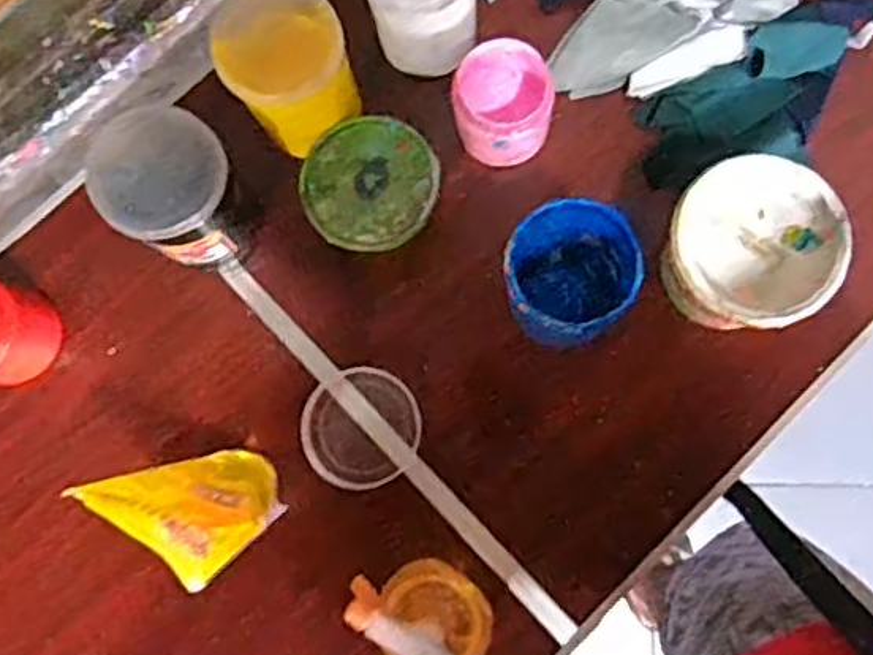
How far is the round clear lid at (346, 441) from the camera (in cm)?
76.0
